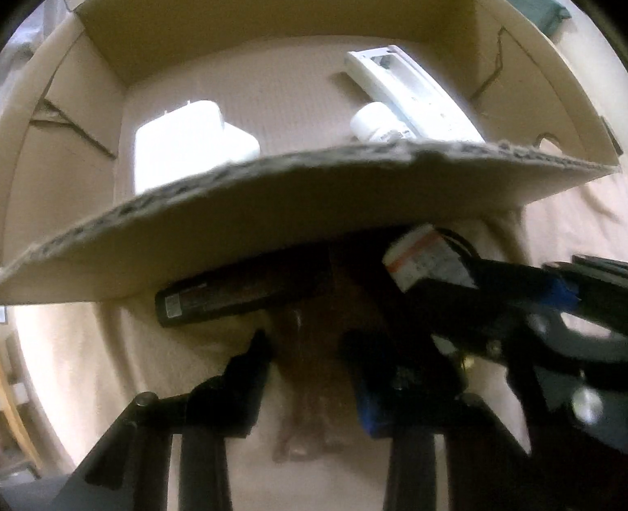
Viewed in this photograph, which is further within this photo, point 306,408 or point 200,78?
point 200,78

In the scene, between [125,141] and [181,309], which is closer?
[181,309]

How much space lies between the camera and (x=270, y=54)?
5.59 inches

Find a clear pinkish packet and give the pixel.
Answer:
[311,382]

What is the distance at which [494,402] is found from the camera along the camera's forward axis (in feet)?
0.361

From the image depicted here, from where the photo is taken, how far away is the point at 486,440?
0.043m

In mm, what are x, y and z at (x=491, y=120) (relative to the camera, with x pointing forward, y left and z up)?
(137, -137, 106)

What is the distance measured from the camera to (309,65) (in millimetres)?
142

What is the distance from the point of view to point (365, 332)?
0.114 metres

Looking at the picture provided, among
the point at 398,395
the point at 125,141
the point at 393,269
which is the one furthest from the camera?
the point at 125,141

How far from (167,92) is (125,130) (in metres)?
0.041

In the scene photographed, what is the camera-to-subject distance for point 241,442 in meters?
0.100

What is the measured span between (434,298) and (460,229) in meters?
0.080

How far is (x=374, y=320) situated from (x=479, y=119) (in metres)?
0.176

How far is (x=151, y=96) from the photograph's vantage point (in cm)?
13.1

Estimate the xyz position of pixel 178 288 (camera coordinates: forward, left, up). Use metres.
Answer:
(0.102, 0.061, -0.014)

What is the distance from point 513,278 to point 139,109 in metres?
0.241

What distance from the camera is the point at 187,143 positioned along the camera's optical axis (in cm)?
7.9
